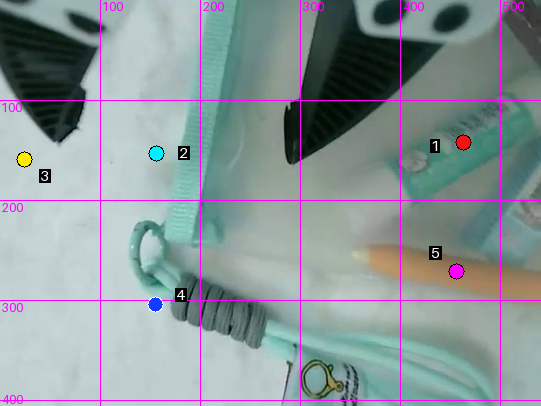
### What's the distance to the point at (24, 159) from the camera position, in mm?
148 mm

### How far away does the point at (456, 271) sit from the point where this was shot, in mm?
137 mm

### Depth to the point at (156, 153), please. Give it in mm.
147 mm

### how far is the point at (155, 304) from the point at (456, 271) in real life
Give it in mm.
114 mm

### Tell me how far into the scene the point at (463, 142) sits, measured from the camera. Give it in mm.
135 mm

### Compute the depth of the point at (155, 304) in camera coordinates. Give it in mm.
151 mm

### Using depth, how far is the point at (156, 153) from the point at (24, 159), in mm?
52 mm

